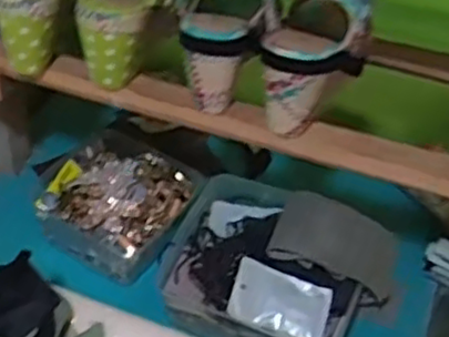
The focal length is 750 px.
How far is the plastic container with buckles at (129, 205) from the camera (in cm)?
88.3
